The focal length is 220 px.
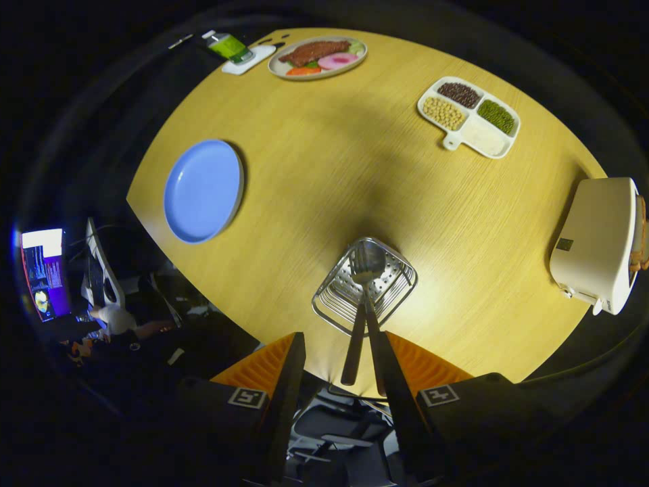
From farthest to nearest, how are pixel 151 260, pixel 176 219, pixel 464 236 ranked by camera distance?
pixel 151 260
pixel 176 219
pixel 464 236

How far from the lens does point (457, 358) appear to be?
0.811 ft

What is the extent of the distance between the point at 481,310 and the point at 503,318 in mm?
47

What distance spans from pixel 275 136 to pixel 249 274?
0.845 ft

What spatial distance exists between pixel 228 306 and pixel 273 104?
42.0 cm

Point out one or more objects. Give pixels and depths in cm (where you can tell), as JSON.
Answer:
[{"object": "spoon", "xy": [366, 262]}, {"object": "wire cutlery holder", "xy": [337, 297]}, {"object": "blue plate", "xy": [203, 191], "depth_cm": 35.4}, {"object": "wooden table", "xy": [337, 168], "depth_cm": 29.5}, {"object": "white toaster", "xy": [600, 243]}]

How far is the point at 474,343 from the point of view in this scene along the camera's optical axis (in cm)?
24.1

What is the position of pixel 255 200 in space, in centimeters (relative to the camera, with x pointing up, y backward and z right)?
(7.7, -32.9, -10.9)

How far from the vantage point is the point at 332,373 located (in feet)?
0.986

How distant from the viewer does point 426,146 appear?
26.1 cm

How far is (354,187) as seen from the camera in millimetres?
290

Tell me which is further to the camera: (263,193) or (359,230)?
(263,193)

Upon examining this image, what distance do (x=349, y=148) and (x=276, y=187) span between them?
0.125 m

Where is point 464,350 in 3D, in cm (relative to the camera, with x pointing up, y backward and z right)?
(-18.2, -24.5, 20.6)

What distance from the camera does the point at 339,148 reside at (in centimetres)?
29.3

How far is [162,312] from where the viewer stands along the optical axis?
692mm

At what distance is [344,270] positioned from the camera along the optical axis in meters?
0.268

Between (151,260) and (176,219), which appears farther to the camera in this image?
(151,260)
